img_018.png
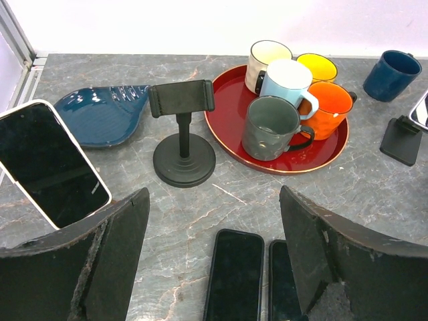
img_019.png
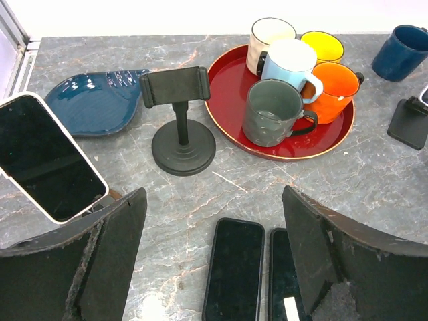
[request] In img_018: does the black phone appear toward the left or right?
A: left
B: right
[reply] B
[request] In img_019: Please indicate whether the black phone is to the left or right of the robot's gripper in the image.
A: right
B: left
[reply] A
